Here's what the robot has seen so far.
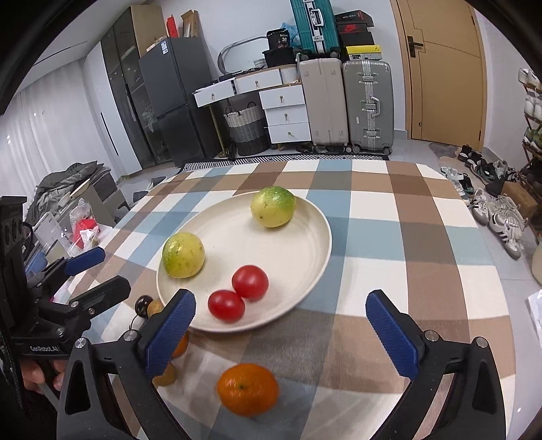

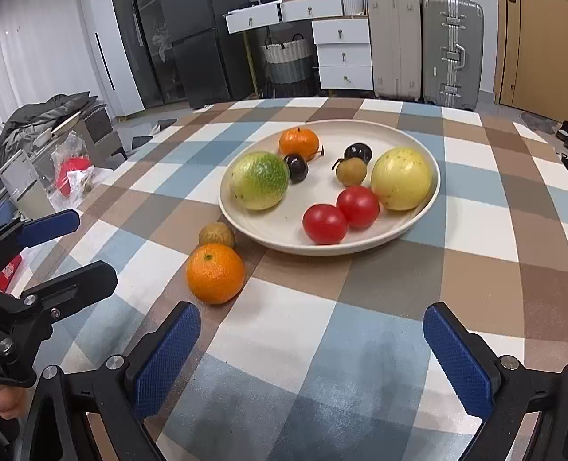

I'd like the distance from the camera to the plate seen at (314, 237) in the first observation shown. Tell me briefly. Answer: Around 250 millimeters.
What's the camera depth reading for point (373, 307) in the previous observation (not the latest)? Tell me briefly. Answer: About 99 millimeters from the camera.
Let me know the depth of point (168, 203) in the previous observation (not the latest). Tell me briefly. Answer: Maybe 441 millimeters.
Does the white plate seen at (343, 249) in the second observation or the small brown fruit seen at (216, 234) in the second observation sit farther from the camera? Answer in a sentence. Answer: It's the small brown fruit.
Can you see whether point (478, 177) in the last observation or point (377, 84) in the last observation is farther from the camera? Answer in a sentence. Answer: Point (377, 84) in the last observation lies farther out.
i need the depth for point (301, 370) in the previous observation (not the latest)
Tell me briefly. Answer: Estimated at 150 millimeters.
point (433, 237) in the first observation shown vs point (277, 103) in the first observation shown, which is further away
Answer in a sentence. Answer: Point (277, 103) in the first observation shown is more distant.
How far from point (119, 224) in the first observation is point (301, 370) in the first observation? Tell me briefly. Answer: About 557 millimeters apart.
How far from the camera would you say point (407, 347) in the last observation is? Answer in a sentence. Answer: I'd say 152 millimeters.
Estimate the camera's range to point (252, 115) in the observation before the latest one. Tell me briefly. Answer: Close to 1852 millimeters.
